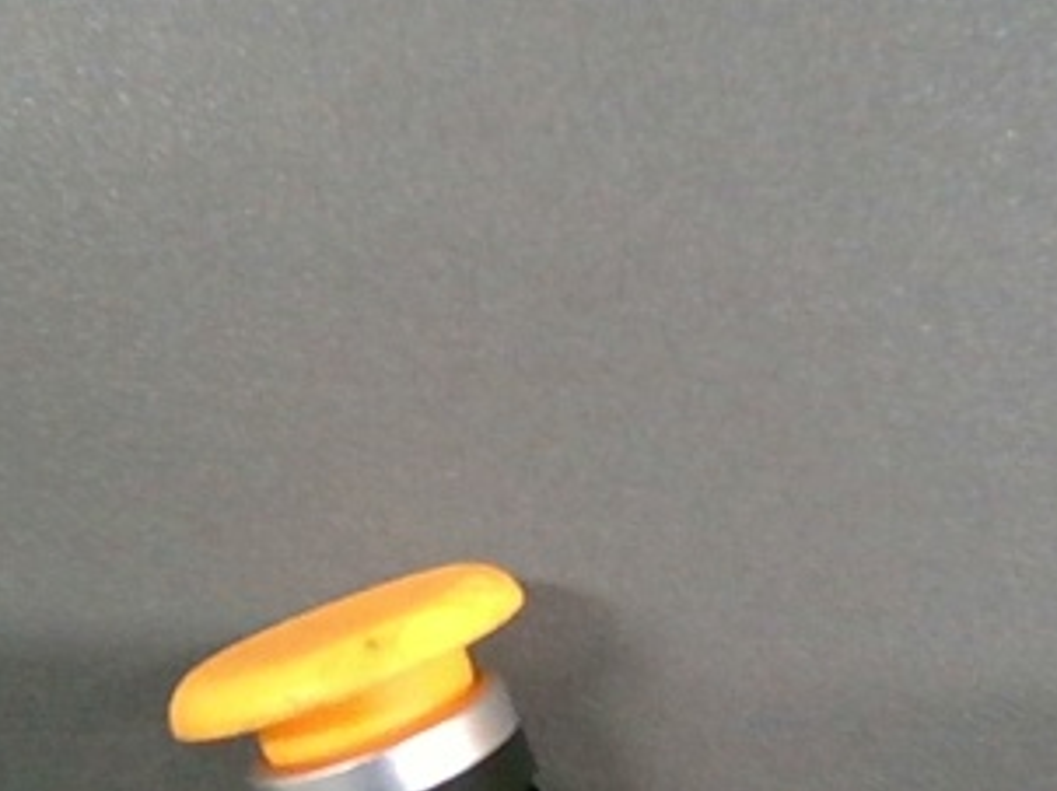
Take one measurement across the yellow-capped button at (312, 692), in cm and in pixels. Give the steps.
Actual size ≈ 3.8 cm
Edges: (185, 741), (508, 617)
Apparent size = √((508 - 185)² + (741 - 617)²) = 346 px
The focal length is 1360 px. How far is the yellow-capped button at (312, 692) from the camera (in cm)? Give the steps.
Depth = focal length × actual size / apparent size = 1360 × 3.8 / 346 = 14.9 cm
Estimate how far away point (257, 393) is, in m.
0.17
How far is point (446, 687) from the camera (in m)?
0.15
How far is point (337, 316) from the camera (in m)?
0.16
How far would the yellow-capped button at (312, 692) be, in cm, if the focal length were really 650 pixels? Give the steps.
Depth = focal length × actual size / apparent size = 650 × 3.8 / 346 = 7.1 cm
